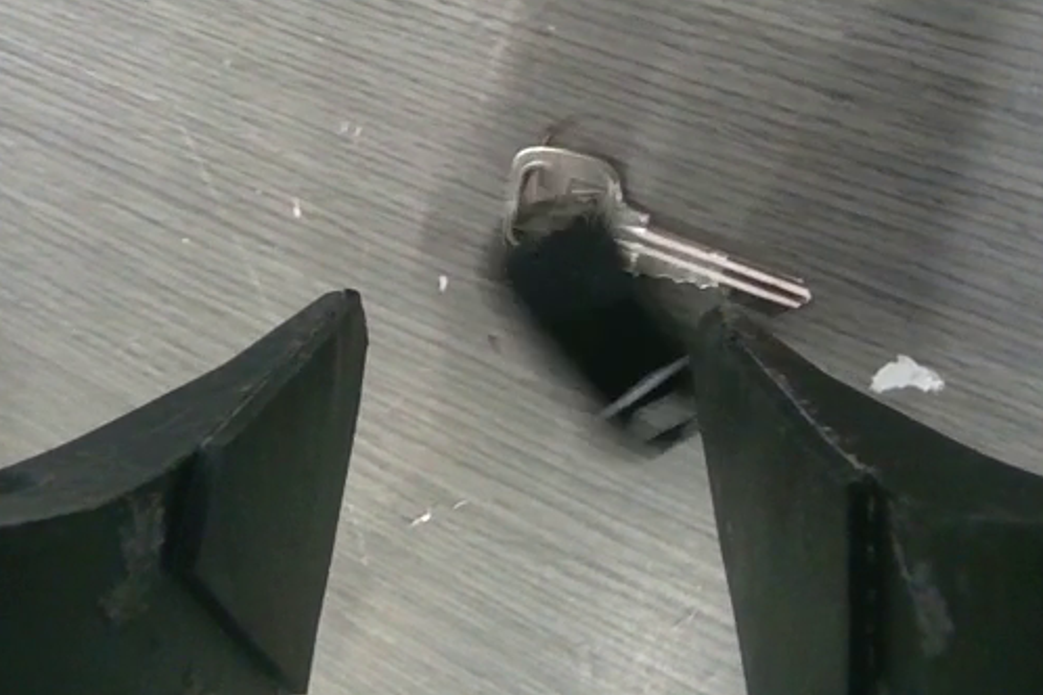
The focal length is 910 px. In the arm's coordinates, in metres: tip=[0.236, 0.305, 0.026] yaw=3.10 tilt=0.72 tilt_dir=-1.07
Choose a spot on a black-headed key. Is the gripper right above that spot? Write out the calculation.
Black-headed key: at (585, 296)
Going straight down, the gripper lands at: (560, 295)
Offset right in the picture ≈ 0.005 m
Offset up in the picture ≈ 0.001 m
Picture right, in the arm's axes = (cos(yaw), sin(yaw)) = (cos(3.10), sin(3.10)) = (-0.999, 0.042)
Picture up, in the arm's axes = (-sin(yaw), cos(yaw)) = (-0.042, -0.999)
Move = offset right × picture right + offset up × picture up = 0.005 × (-0.999, 0.042) + 0.001 × (-0.042, -0.999) = (-0.005, -0.001) m
New position = tip + move = (0.236, 0.305) + (-0.005, -0.001) = (0.231, 0.304) m
Distance to move = √((-0.005)² + (-0.001)²) = 0.005 m
Lined up (within 0.02 m)? 0.005 < 0.02, so yes
